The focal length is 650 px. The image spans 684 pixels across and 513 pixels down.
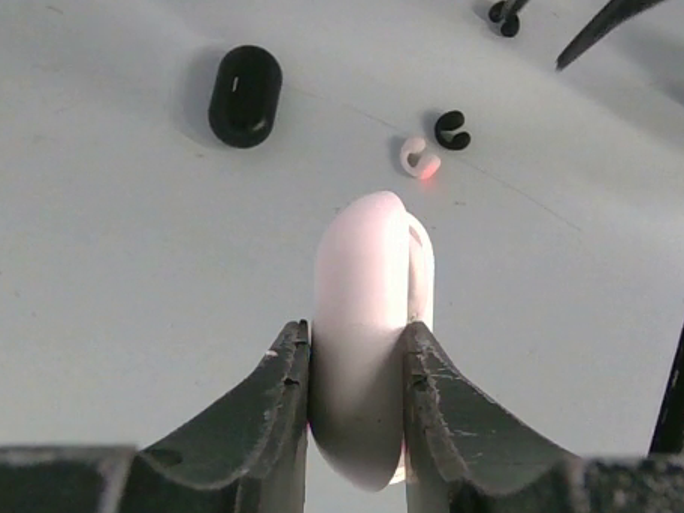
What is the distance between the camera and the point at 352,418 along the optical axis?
13.1 centimetres

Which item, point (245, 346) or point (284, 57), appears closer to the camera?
point (245, 346)

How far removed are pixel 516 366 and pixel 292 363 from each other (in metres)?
0.321

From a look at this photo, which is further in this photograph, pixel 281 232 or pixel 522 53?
pixel 522 53

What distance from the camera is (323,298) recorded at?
0.456 feet

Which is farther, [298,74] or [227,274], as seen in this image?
[298,74]

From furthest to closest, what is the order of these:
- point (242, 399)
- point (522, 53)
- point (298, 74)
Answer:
point (522, 53)
point (298, 74)
point (242, 399)

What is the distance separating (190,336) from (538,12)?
0.349 m

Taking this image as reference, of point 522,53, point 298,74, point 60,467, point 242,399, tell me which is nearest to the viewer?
point 60,467

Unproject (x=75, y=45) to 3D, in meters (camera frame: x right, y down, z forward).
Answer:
(-0.162, -0.128, 0.399)

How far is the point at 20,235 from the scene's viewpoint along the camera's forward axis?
365 mm

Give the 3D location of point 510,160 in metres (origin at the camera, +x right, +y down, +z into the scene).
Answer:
(0.118, -0.067, 0.447)

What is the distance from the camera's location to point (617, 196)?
46.0 cm

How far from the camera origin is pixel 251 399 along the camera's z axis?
0.326 feet

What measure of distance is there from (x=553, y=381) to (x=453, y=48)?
0.241 m

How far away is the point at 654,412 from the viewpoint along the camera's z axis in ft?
1.388

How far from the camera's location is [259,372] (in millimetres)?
114

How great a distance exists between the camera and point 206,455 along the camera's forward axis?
0.076m

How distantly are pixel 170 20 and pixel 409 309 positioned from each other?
0.339m

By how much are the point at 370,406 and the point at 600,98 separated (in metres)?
0.422

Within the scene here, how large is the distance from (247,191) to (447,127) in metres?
0.141

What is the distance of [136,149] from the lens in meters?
0.392

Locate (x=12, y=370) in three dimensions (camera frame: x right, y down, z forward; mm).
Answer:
(-174, 60, 347)
